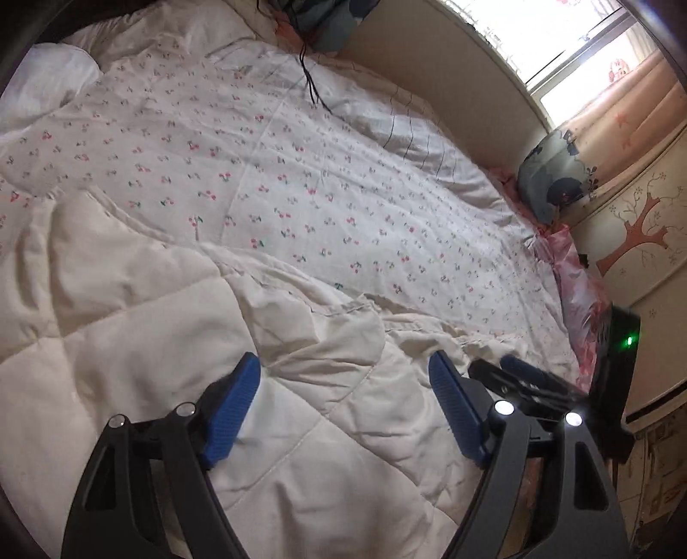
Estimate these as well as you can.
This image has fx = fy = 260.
- What's the camera's distance to the point at (442,176)?
[1] 23.7 in
[2] 42.2 in
[3] 13.3 in
- 1
- What's the range from the camera to the point at (209,440)?
[1] 2.4 in
[2] 1.2 in
[3] 0.6 in
- 1
- Quick one: the point at (455,207) or the point at (418,251), which is farther out from the camera?
[1] the point at (455,207)
[2] the point at (418,251)
- 1
- Distance between the point at (217,134) and the point at (209,440) please
[1] 13.4 in
[2] 25.5 in
[3] 7.1 in
- 1
- Camera-to-point at (217,134) range?
[1] 6.9 in
[2] 10.6 in
- 2
- At what distance from the camera does the point at (314,85) appear?
[1] 33.6 in
[2] 17.2 in
- 2
- How far does the point at (322,220) lie from the point of view of this shot?
[1] 11.4 in
[2] 17.0 in
- 1
